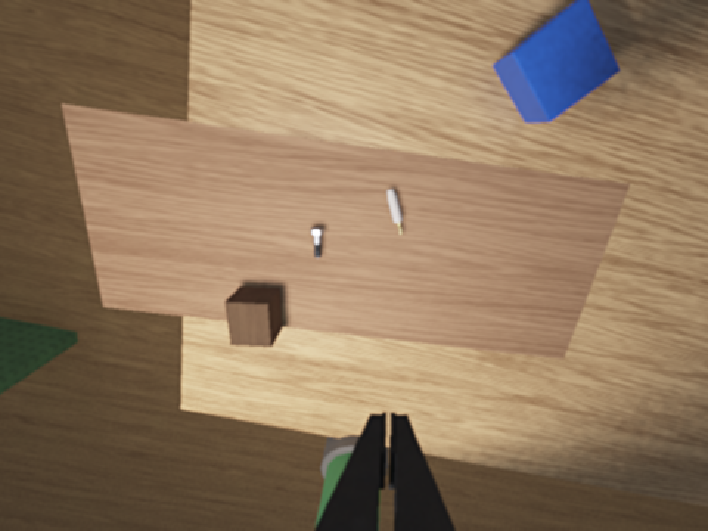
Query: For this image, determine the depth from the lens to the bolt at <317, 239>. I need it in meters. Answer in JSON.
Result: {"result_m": 0.363}
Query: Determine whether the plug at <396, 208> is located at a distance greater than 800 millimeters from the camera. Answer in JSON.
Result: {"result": false}
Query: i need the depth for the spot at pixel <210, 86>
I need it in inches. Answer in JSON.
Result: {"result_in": 13.1}
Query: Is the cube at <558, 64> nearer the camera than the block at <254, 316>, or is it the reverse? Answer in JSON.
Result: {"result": "cube"}
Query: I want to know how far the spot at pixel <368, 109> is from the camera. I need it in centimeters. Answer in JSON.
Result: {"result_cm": 32.0}
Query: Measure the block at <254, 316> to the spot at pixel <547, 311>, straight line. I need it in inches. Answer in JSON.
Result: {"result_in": 12.7}
